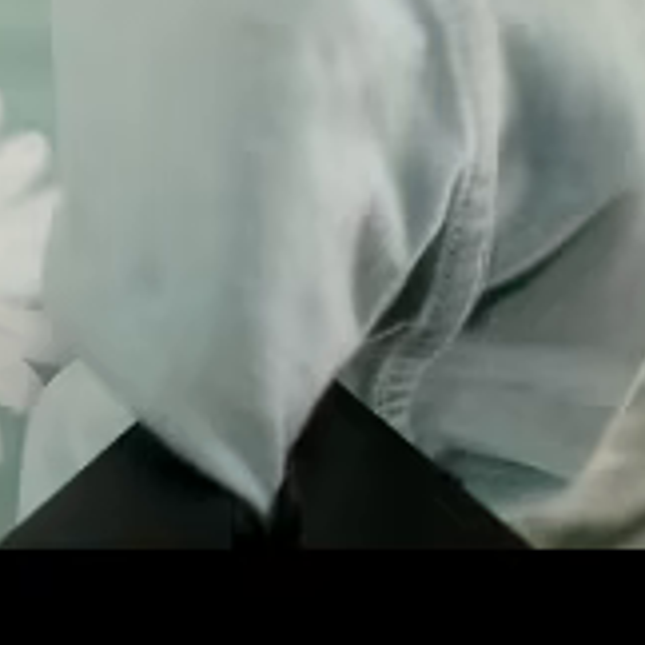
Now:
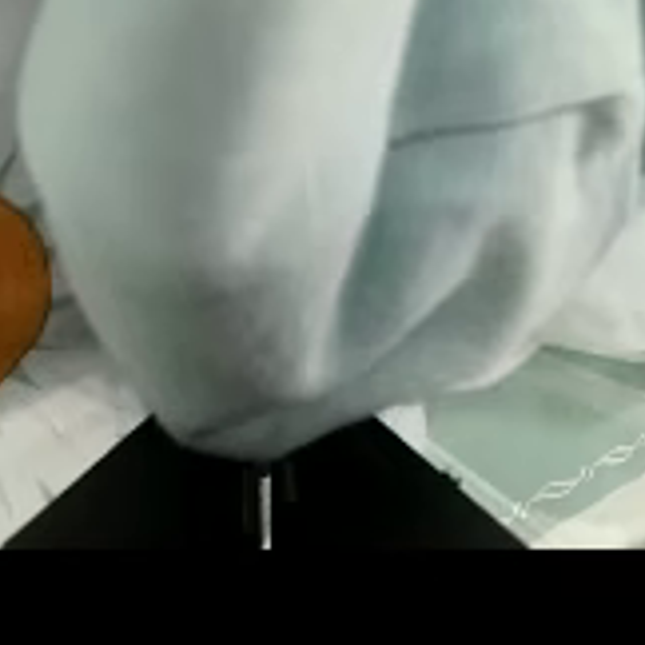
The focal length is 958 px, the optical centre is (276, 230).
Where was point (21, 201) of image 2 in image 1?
out of view
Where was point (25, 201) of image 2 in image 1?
out of view
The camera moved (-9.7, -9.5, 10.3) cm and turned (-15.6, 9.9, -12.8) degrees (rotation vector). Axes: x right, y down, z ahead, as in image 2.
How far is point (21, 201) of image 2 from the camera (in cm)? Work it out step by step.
Match in image 1: out of view, so can't triangulate
Depth: about 12.7 cm
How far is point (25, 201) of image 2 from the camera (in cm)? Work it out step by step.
Match in image 1: out of view, so can't triangulate
Depth: about 12.7 cm
